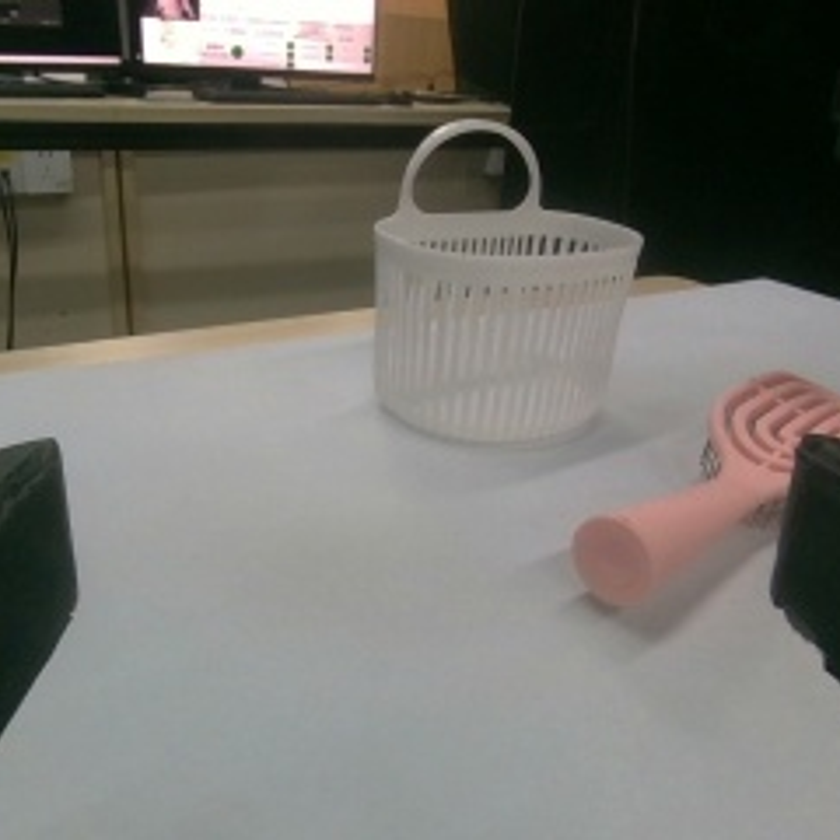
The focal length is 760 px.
> Teleop here, how wide is the basket so I can set the jaws? Tell me briefly.
118mm
> What distance separates the pink plastic hairbrush from the camera? Tell me briefly.
About 239mm from the camera.
